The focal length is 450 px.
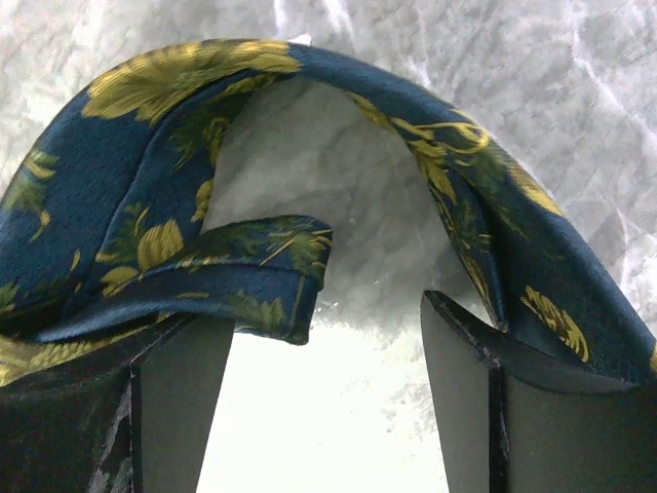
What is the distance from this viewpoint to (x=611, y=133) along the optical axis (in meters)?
0.134

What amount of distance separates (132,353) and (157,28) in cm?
9.4

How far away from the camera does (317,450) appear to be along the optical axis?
0.175m

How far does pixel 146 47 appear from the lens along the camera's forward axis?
132 millimetres

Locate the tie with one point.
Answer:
(158, 247)

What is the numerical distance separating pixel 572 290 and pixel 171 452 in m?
0.100

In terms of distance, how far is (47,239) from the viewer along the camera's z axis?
107mm

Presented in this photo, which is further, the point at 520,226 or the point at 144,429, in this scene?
the point at 520,226

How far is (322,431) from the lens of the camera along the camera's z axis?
0.172m

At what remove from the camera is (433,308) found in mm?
127

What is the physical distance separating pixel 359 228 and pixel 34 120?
0.351ft

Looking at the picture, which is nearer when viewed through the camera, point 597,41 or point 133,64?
point 133,64

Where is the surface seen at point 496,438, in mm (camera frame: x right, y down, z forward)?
(29, 33, 76)

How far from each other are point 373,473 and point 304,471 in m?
0.028

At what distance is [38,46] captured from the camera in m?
0.133

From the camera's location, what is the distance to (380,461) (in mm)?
176

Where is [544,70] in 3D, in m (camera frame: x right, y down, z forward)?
(0.065, -0.053, 0.130)

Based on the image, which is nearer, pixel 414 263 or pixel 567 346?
pixel 567 346
